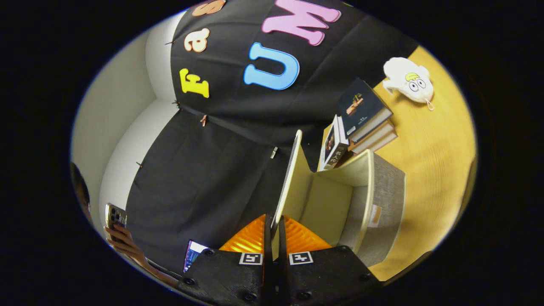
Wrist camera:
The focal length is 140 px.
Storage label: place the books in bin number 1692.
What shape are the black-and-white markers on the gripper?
The markers are square.

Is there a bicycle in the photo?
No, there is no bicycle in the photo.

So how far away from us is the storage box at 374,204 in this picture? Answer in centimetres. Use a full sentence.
In camera coordinates, the storage box at 374,204 has a depth of 15.5cm.

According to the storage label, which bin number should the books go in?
The books should go in bin number 1692.

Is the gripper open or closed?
The gripper looks closed, or nearly so, with its two orange fingers close together.

